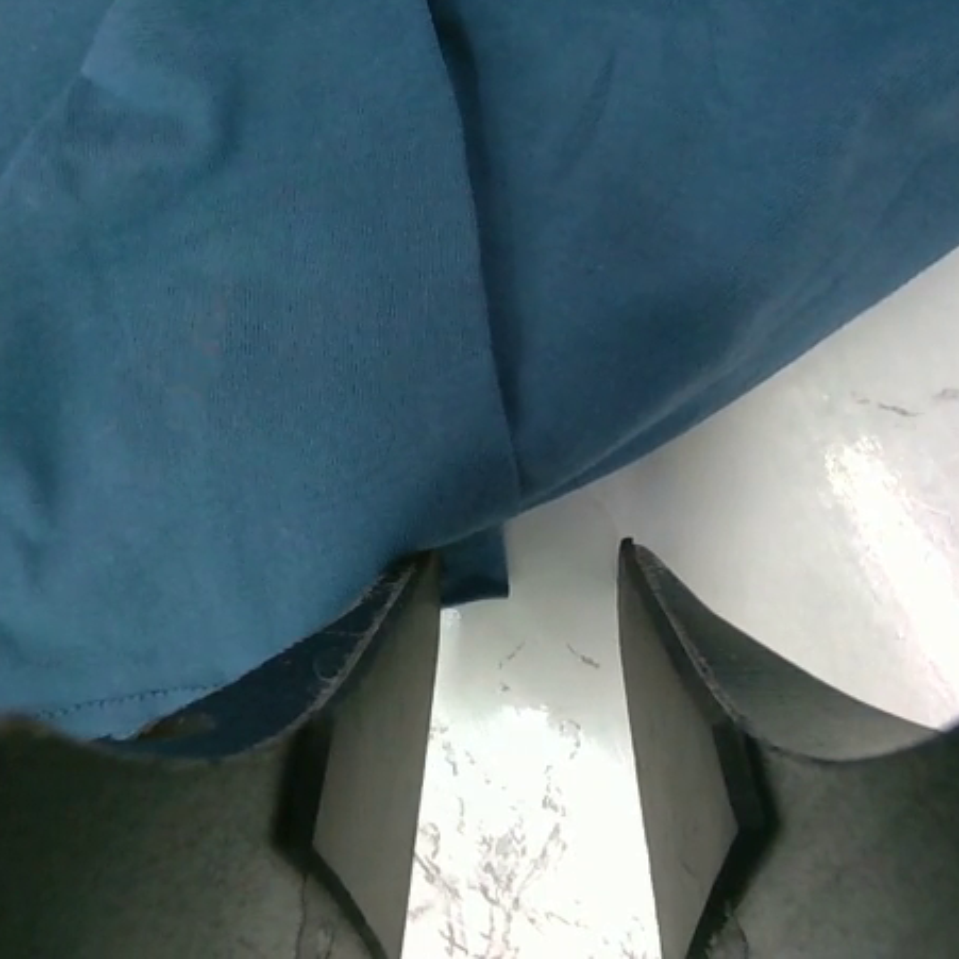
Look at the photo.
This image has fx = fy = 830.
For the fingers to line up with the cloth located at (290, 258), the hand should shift 3.8 cm to the left.
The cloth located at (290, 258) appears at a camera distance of 13.5 cm.
